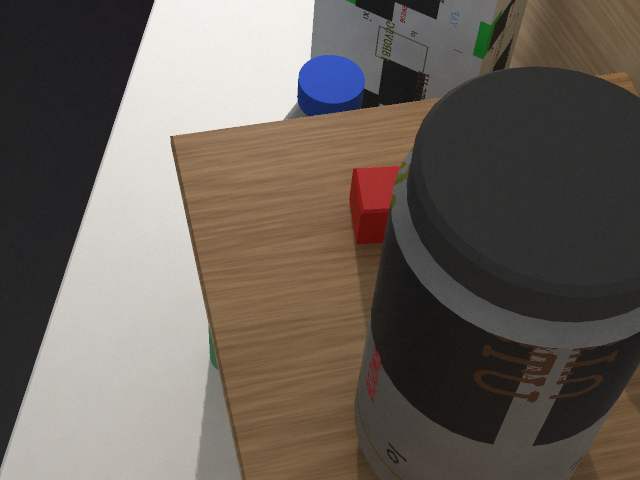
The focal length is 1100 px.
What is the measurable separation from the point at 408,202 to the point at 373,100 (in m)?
0.322

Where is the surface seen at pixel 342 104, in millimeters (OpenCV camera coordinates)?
(10, -60, 486)

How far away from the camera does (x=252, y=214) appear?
1.430 feet

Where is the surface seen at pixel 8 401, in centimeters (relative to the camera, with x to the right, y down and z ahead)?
(-44.1, 22.9, 155.5)

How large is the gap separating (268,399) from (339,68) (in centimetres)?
17.5

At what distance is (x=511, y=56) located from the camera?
0.601 m

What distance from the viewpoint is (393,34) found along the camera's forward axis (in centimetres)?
55.0

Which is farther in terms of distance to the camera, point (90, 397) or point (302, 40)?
point (302, 40)

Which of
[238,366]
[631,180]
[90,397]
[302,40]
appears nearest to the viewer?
[631,180]

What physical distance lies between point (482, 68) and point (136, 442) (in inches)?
9.96

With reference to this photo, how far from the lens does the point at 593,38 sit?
1.744 ft

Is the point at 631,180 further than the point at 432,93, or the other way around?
the point at 432,93

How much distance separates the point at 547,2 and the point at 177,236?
238 millimetres

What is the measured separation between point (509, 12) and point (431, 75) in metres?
0.049

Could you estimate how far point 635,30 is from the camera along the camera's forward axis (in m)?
0.497

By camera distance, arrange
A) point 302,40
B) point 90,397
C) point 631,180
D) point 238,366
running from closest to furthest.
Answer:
point 631,180
point 238,366
point 90,397
point 302,40

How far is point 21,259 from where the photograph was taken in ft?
5.561

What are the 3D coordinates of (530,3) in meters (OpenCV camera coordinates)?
(0.111, -0.125, 0.580)

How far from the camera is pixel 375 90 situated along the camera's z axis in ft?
1.925

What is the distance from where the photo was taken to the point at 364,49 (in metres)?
0.568

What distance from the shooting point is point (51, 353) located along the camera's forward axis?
57.4cm

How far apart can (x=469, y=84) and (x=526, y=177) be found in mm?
33
